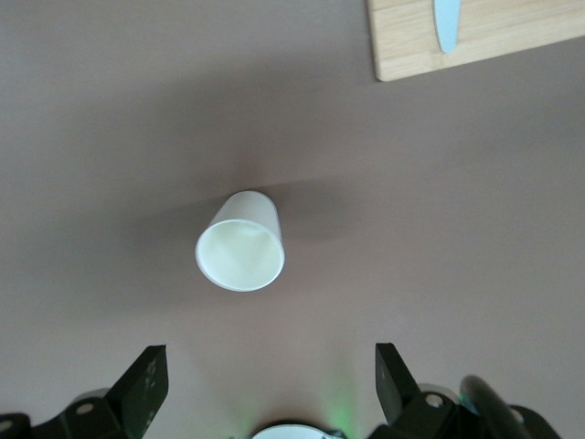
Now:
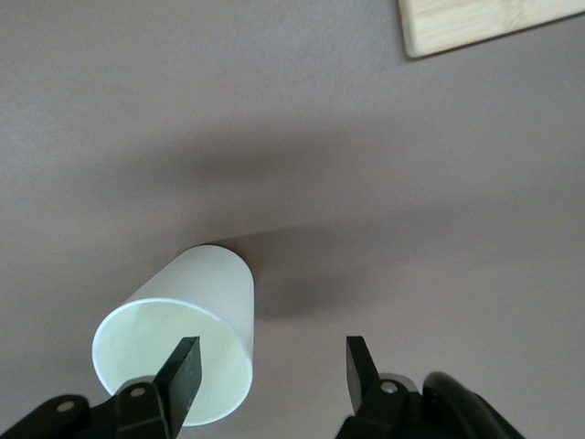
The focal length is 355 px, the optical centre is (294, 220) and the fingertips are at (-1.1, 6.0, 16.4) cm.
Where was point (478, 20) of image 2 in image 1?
[417, 64]
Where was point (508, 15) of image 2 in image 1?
[434, 62]
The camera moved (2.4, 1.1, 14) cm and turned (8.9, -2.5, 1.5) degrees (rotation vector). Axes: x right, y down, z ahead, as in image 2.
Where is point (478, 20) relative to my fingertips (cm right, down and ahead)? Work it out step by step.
Same point in image 1: (417, 64)
Lens distortion: small
Corrected for the turn = (417, 64) rotated by (-8.9, 2.5, -1.5) degrees = (424, 121)
Disparity in y = 121 − 20 = 101 px
Pixels from centre = 121 − 220 = -99 px
Depth = (focal length × move down − pixels from centre × move ahead) ÷ disparity = (355 × 1.1 − (-99) × 14) ÷ 101 = (390.5 − (-1386)) ÷ 101 = 1776.5 ÷ 101 = 17.6 cm
Right of the camera ≈ 9.2 cm
Down from the camera ≈ -10.1 cm
Offset = (right, down, depth) − fingertips = (9.2, -10.1, 17.6) − (-1.1, 6.0, 16.4) = (10.3, -16.1, 1.2) cm
Between the fingers? no
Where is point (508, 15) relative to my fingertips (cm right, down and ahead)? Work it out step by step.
Same point in image 1: (434, 62)
Lens distortion: small
Corrected for the turn = (434, 62) rotated by (-8.9, 2.5, -1.5) degrees = (441, 119)
Disparity in y = 119 − 15 = 104 px
Pixels from centre = 119 − 220 = -101 px
Depth = (focal length × move down − pixels from centre × move ahead) ÷ disparity = (355 × 1.1 − (-101) × 14) ÷ 104 = (390.5 − (-1414)) ÷ 104 = 1804.5 ÷ 104 = 17.4 cm
Right of the camera ≈ 10.7 cm
Down from the camera ≈ -10.3 cm
Offset = (right, down, depth) − fingertips = (10.7, -10.3, 17.4) − (-1.1, 6.0, 16.4) = (11.8, -16.3, 1.0) cm
Between the fingers? no
